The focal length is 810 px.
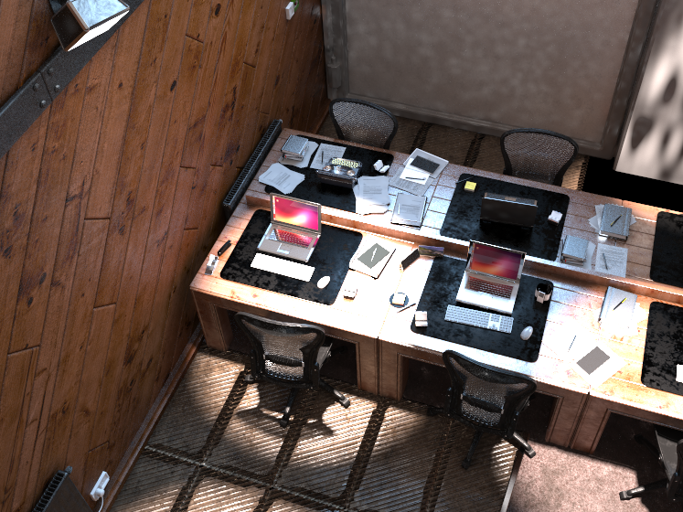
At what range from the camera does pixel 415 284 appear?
219 inches

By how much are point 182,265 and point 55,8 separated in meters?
2.30

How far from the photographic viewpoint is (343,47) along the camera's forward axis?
24.4 ft

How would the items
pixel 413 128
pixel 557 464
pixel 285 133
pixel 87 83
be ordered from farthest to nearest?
1. pixel 413 128
2. pixel 285 133
3. pixel 557 464
4. pixel 87 83

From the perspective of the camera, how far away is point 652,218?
586 cm

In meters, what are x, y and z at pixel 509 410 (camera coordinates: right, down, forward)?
(1.05, 0.97, 5.06)

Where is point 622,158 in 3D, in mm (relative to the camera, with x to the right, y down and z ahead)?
(2436, -845, 6927)

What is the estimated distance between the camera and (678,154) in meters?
6.69

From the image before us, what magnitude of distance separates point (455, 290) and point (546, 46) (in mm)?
2534

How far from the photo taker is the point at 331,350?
603 centimetres

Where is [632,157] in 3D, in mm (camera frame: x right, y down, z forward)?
(2508, -848, 6879)

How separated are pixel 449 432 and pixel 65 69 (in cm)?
345

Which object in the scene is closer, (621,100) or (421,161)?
(421,161)

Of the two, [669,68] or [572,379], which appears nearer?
[572,379]

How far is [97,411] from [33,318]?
1081 mm

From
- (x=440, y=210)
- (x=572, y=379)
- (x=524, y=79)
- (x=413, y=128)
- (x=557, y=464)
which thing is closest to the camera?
(x=572, y=379)

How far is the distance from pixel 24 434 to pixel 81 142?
1.58m

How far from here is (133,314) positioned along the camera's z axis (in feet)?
17.1

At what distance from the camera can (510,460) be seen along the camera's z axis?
5.50 meters

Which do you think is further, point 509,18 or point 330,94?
point 330,94

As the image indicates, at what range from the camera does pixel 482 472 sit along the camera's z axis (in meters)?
5.46

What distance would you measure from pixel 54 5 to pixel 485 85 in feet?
14.4

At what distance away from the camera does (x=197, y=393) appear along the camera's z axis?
5953 millimetres
